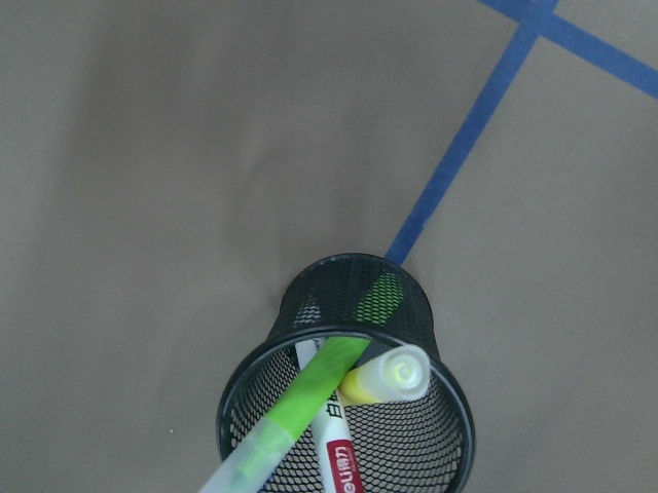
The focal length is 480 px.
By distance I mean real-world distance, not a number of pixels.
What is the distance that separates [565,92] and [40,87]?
25.5 centimetres

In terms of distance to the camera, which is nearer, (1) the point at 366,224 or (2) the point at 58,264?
(1) the point at 366,224

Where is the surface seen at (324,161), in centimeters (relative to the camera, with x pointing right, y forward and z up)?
(-0.2, 23.6, 4.3)

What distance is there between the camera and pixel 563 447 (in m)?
0.265

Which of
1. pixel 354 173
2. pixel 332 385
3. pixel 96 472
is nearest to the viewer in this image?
pixel 332 385

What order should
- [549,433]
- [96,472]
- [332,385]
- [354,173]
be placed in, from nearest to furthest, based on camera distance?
[332,385] < [354,173] < [549,433] < [96,472]

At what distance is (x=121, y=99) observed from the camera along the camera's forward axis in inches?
9.36

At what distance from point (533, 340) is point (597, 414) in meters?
0.057

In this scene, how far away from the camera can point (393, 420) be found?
21.8 centimetres

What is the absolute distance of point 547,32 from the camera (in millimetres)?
211

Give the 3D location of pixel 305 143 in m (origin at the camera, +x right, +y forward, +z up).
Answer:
(-0.011, 0.235, 0.052)

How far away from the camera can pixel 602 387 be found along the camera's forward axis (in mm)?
253

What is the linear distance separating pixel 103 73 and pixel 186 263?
0.103m

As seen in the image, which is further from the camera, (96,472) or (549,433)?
(96,472)

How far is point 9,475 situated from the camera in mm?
309

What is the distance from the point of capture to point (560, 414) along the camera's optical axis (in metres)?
0.260

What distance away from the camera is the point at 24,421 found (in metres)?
0.296

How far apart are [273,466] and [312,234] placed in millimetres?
116

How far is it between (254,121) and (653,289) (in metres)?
0.215

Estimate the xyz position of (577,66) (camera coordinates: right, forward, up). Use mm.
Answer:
(112, 214, 82)

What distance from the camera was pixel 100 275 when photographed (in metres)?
0.264

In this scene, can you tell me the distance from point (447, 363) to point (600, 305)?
83 mm

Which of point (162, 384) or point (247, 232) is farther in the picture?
point (162, 384)
